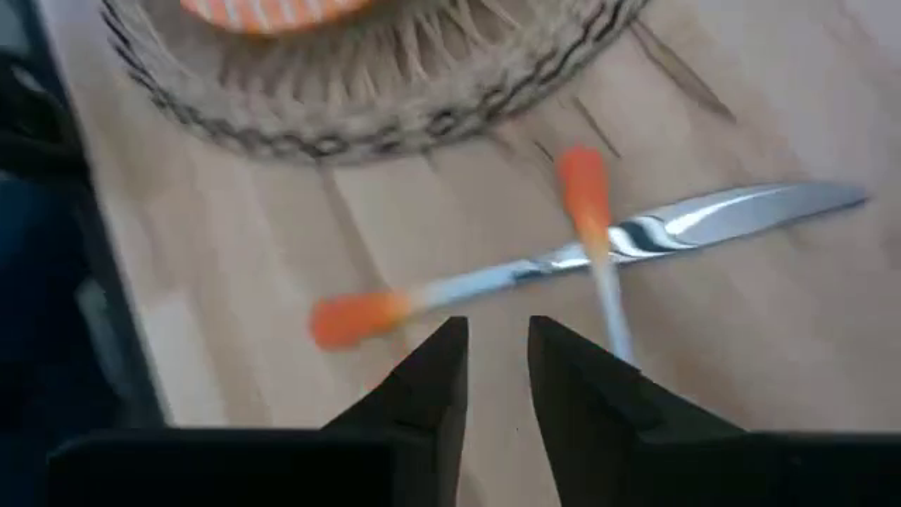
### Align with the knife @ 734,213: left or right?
Right

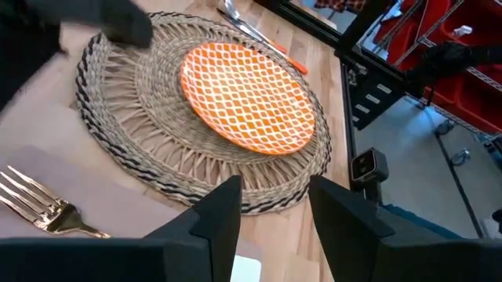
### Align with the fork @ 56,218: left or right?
Left

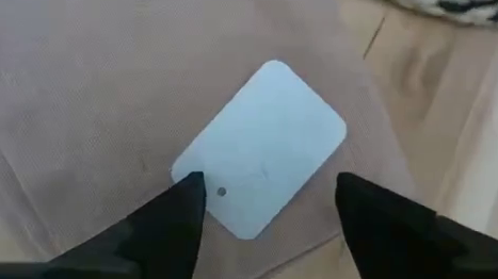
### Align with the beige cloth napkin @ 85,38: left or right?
Left

